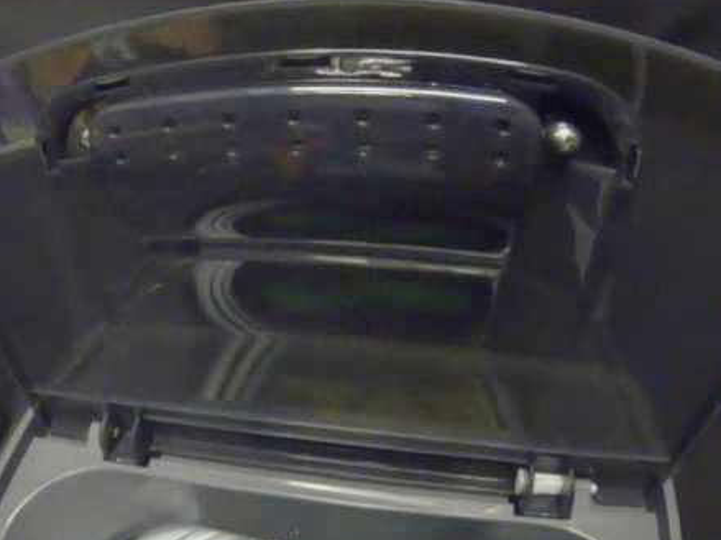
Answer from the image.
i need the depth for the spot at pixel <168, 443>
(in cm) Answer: 22.6 cm
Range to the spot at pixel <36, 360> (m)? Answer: 0.227 m
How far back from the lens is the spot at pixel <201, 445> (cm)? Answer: 22.5 cm
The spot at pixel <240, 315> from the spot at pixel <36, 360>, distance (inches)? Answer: 4.7 in
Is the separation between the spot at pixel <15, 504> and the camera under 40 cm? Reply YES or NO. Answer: YES
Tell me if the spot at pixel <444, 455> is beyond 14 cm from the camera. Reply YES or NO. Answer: YES
